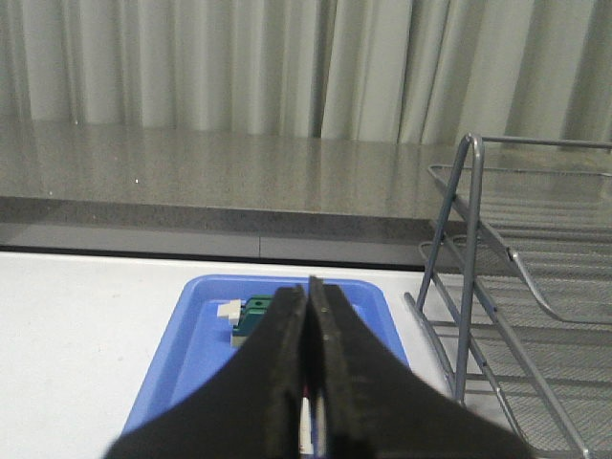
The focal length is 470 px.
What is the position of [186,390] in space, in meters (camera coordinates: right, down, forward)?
(-0.123, 0.187, 0.485)

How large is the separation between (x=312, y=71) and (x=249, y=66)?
166 millimetres

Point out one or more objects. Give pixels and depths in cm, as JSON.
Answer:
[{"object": "shallow blue bin", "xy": [206, 316], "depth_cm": 61.1}]

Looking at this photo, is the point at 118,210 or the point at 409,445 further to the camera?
the point at 118,210

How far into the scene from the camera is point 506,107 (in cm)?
125.7

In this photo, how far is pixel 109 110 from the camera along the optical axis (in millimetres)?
1290

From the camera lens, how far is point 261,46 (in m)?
1.197

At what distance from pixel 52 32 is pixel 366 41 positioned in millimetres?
814

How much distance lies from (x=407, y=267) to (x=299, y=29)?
2.378 feet

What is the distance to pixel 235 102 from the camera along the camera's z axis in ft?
4.230

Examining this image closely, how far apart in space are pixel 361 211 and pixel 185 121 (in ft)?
2.429

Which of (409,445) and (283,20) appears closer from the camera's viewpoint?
(409,445)

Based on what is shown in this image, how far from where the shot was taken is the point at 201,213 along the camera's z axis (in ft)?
2.415

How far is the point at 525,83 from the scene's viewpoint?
1.274 meters

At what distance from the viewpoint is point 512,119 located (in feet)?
4.229

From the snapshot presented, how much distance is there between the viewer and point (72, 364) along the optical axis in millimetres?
517

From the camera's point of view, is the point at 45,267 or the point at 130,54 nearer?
the point at 45,267

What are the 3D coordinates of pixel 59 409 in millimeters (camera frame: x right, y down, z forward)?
(-239, 195, 457)
